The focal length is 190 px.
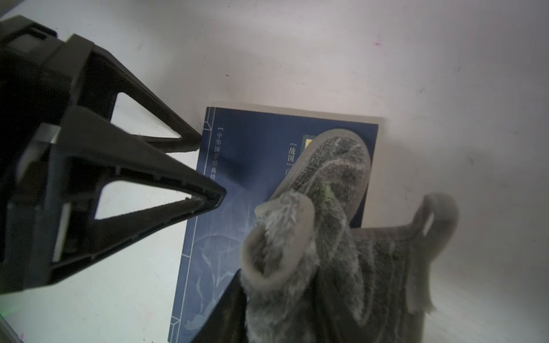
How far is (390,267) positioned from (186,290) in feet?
0.521

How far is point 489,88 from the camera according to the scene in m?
0.112

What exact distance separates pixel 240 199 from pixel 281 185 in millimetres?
36

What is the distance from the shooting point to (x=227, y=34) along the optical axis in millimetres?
156

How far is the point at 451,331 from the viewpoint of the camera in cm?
11.6

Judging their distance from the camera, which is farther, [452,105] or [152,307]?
[152,307]

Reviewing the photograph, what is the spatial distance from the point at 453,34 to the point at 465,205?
97 millimetres

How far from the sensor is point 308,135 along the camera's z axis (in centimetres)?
13.9

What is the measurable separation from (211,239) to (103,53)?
0.434 ft

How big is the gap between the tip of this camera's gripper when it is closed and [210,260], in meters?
0.086

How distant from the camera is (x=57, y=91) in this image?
0.273 feet

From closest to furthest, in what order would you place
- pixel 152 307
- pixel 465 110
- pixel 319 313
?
pixel 319 313 < pixel 465 110 < pixel 152 307

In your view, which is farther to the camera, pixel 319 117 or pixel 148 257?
pixel 148 257

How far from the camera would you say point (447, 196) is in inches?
4.60

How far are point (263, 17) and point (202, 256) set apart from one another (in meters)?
0.185

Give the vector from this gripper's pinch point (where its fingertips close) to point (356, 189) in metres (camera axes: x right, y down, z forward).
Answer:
(0.053, -0.039, 0.030)

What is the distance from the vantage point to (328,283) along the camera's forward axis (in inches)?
3.16

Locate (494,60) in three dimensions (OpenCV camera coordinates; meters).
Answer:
(0.128, -0.060, 0.112)

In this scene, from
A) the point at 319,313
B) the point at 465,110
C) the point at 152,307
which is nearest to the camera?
the point at 319,313

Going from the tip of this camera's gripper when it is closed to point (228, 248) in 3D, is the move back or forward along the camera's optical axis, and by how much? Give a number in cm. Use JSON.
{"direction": "forward", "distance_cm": 6.1}

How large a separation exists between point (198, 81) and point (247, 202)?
0.105 meters

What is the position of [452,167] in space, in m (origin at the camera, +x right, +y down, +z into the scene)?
(0.108, -0.002, 0.116)

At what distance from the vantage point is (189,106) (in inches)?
6.55

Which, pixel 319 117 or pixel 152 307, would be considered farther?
pixel 152 307

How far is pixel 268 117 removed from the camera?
14.8 centimetres

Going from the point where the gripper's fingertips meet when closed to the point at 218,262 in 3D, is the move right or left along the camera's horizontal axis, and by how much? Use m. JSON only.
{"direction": "left", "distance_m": 0.047}

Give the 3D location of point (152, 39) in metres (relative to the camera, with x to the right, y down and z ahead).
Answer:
(-0.112, -0.113, 0.177)
